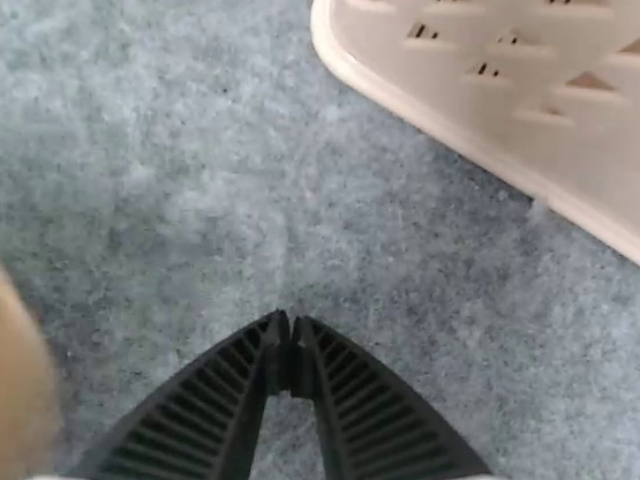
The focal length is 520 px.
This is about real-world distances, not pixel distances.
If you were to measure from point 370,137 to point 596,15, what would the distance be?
2.65 inches

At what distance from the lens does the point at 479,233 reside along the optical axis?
0.479 feet

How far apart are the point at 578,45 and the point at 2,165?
131mm

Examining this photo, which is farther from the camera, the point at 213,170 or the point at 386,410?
the point at 213,170

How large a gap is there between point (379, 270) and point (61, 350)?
0.082 meters

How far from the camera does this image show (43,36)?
0.134 metres

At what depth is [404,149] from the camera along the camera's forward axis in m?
0.145

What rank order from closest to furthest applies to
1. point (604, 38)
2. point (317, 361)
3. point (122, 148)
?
1. point (604, 38)
2. point (317, 361)
3. point (122, 148)

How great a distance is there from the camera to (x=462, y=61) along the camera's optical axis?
11.5 centimetres

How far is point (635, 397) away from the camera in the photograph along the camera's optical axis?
14.8 cm

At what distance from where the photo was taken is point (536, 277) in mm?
147

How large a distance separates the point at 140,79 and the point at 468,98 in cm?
8.4

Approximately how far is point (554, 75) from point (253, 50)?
0.254ft

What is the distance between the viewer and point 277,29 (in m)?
0.143

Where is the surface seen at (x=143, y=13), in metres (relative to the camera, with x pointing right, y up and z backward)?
(-0.046, 0.059, -0.139)

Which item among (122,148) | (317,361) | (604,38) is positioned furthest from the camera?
(122,148)

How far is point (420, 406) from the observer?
0.315 feet

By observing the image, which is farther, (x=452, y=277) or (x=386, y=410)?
(x=452, y=277)

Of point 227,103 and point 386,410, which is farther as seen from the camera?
point 227,103

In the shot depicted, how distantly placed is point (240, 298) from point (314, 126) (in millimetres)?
50

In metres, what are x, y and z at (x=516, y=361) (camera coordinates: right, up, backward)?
(0.055, -0.034, -0.144)

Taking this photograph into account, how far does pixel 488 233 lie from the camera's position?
0.480 ft

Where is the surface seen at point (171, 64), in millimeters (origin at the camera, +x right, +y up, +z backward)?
(-39, 46, -138)
